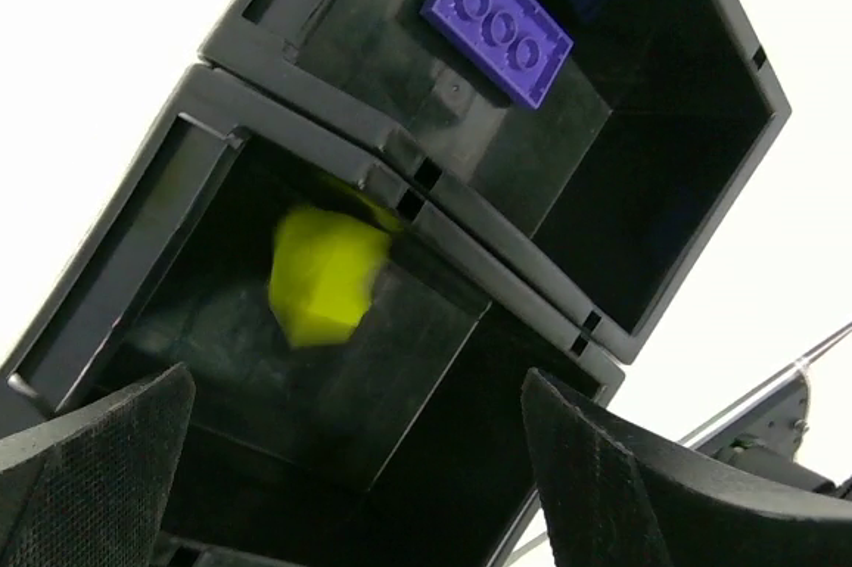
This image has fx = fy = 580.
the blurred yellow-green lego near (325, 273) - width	3 centimeters
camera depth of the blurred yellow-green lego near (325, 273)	18 centimeters
